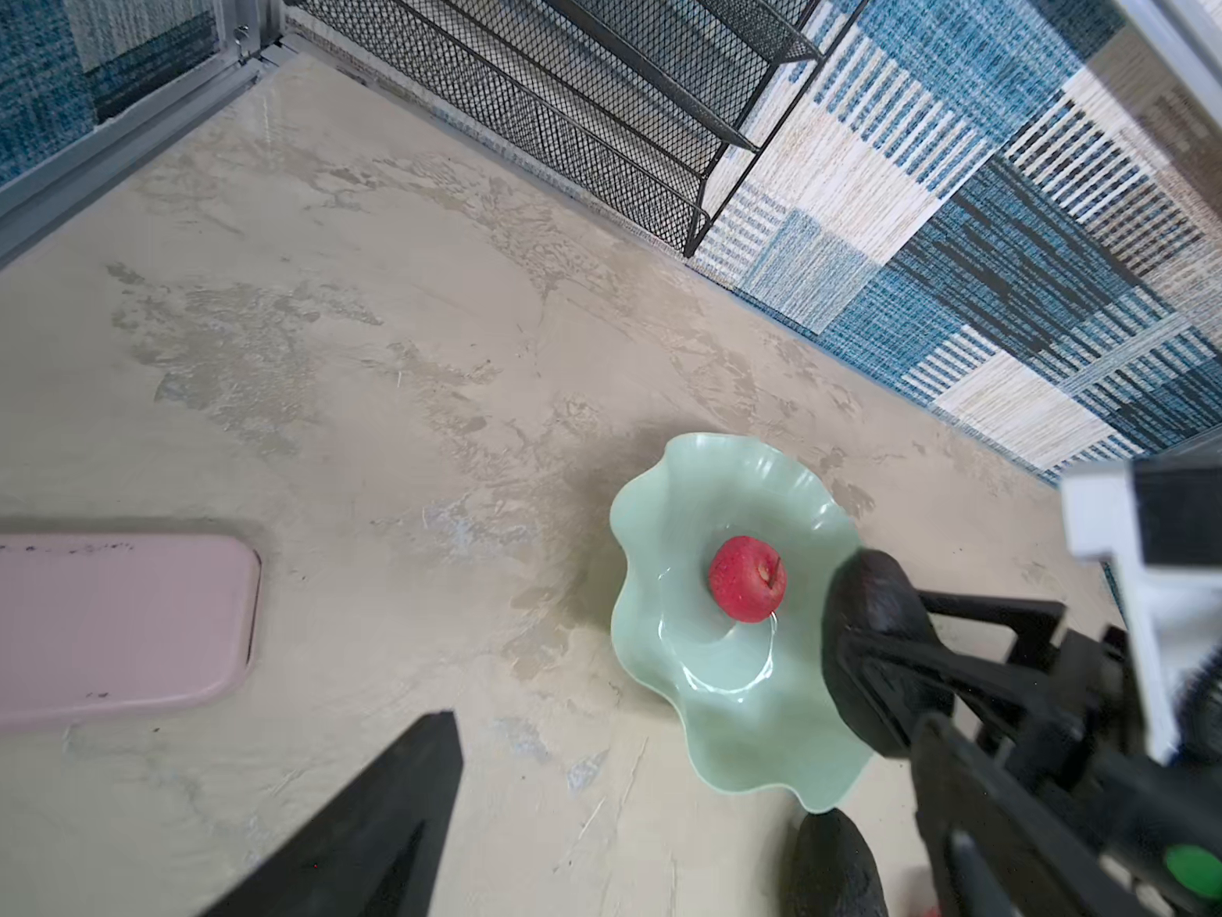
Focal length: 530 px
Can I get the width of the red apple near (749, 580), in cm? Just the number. 5.4
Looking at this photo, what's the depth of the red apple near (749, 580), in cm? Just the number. 36.0
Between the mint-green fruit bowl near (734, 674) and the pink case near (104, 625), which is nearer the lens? pink case
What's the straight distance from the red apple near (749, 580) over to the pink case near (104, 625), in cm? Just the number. 31.4
